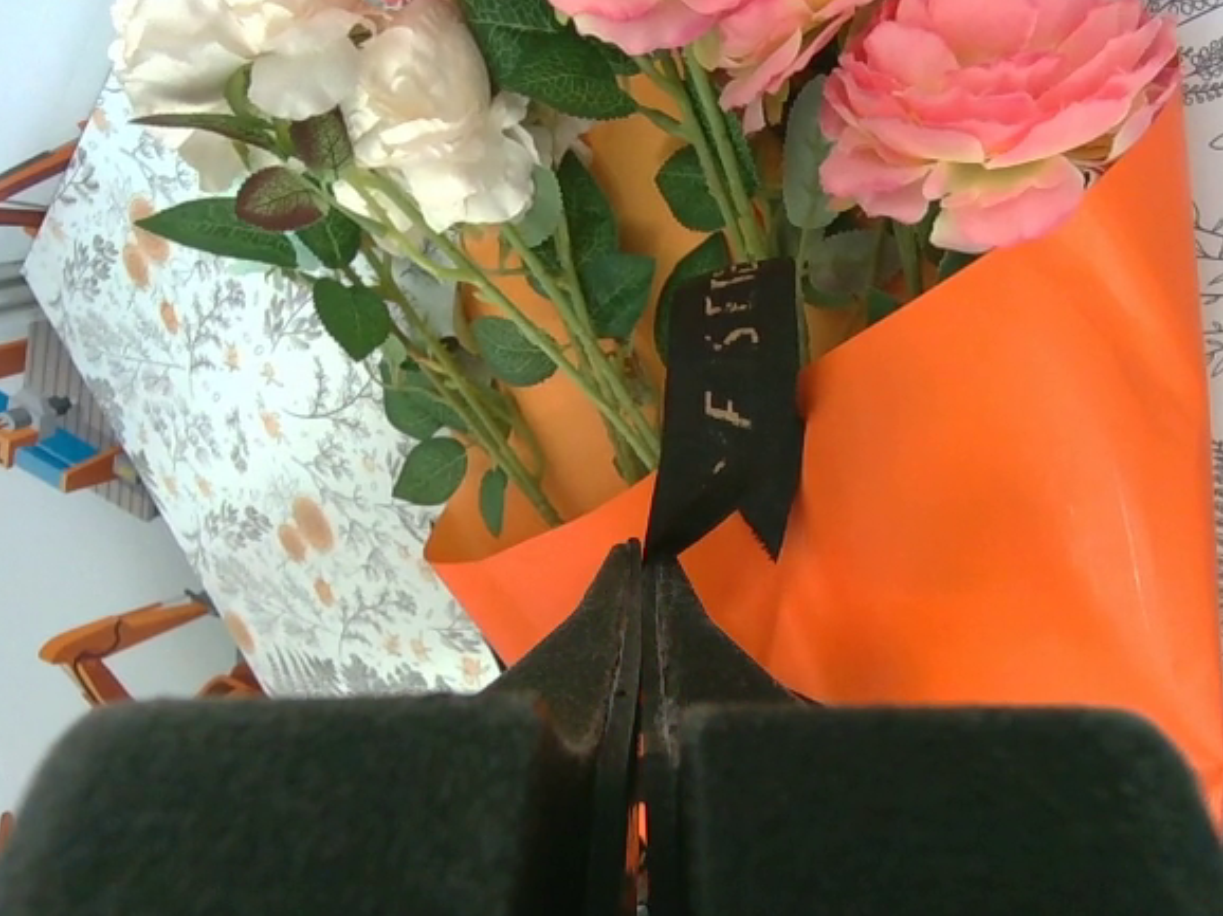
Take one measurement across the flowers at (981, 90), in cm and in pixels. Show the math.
True span: about 5.6 cm
Opposite edges: (883, 4), (1084, 182)
Span in pixels = sqrt((1084 - 883)^2 + (182 - 4)^2) = 268 px
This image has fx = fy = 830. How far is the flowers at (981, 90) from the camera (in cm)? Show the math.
Distance from the camera = focal length * true span / span in pixels = 830 * 5.6 / 268 = 17.3 cm
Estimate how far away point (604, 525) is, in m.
0.291
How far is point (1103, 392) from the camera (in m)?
0.182
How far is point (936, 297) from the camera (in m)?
0.191
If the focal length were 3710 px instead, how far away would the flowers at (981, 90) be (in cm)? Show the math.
Distance from the camera = focal length * true span / span in pixels = 3710 * 5.6 / 268 = 77.5 cm
